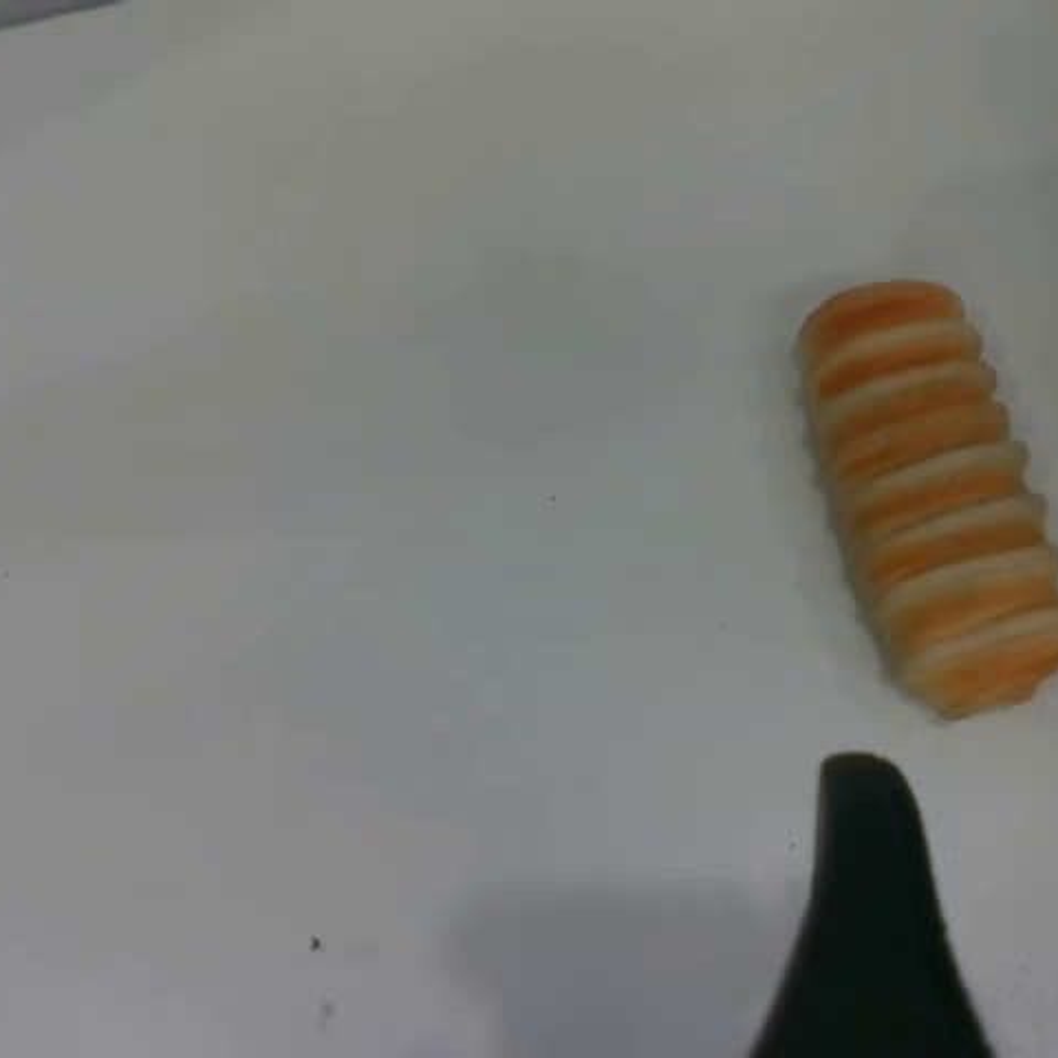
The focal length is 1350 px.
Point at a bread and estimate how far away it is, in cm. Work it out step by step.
Location: (955, 560)
Opposite edges: (865, 287), (1004, 703)
Size in pixels = sqrt((1004 - 865)^2 + (703 - 287)^2) = 439 px
True size: about 14.5 cm
Depth = focal length * true size / size in pixels = 1350 * 14.5 / 439 = 44.6 cm
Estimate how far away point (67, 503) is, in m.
0.475
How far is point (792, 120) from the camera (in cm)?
51.1
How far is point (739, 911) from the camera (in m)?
0.432
